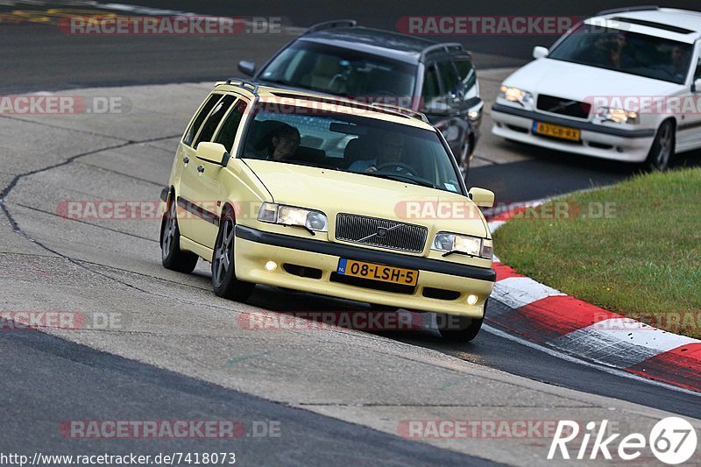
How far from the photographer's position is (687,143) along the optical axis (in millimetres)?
37562

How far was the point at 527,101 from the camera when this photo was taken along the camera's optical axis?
1406 inches

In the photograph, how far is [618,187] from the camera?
30766 millimetres

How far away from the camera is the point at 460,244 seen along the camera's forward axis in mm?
17031

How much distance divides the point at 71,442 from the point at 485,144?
91.9ft

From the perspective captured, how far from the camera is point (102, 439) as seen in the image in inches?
427

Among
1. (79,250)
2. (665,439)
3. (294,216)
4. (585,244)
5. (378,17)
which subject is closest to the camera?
(665,439)

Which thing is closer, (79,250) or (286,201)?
(286,201)

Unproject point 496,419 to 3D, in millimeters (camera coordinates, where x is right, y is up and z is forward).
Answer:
(691, -879, 12398)

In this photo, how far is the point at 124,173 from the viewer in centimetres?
2902

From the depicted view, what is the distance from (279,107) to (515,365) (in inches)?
148

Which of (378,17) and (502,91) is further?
(378,17)

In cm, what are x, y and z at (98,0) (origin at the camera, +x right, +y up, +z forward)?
(-576, 533, 5994)

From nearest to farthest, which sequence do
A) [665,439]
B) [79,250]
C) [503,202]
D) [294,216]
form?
1. [665,439]
2. [294,216]
3. [79,250]
4. [503,202]

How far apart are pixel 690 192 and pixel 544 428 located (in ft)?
57.5

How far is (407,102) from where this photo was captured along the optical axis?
94.1ft

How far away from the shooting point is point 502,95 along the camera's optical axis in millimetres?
36281

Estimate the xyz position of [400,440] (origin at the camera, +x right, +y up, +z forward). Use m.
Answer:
(0.22, -0.90, 11.43)

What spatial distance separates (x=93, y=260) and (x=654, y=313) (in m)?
4.20

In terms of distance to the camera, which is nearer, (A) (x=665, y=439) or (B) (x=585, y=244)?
(A) (x=665, y=439)

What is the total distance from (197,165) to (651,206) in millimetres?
9563

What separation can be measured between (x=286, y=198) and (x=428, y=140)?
10.7ft

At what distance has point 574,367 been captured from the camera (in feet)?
56.5
